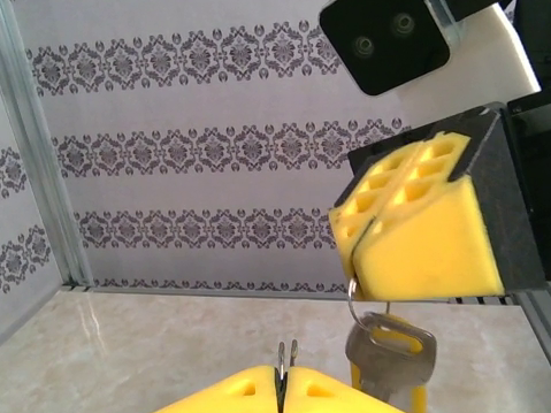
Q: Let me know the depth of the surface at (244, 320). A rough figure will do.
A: 63 cm from the camera.
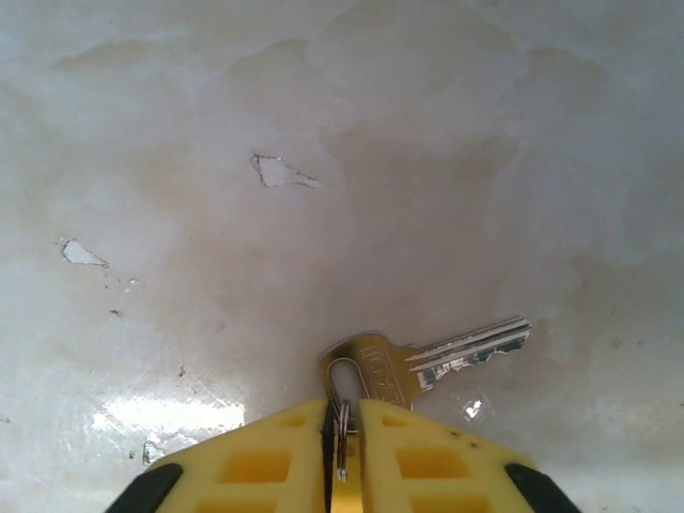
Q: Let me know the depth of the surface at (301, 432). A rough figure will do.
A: 7 cm from the camera.
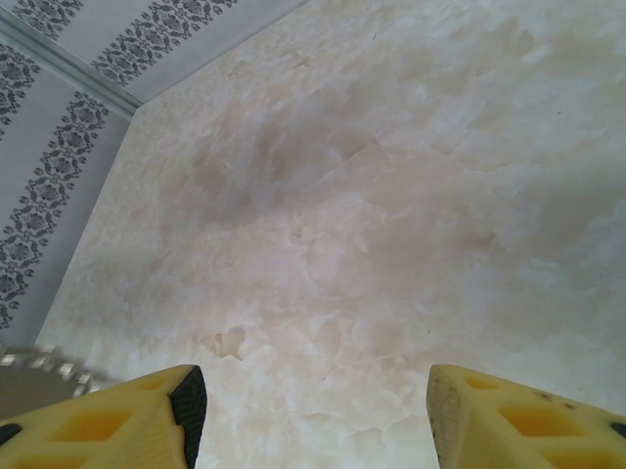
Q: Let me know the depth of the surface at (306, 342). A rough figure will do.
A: 28 cm from the camera.
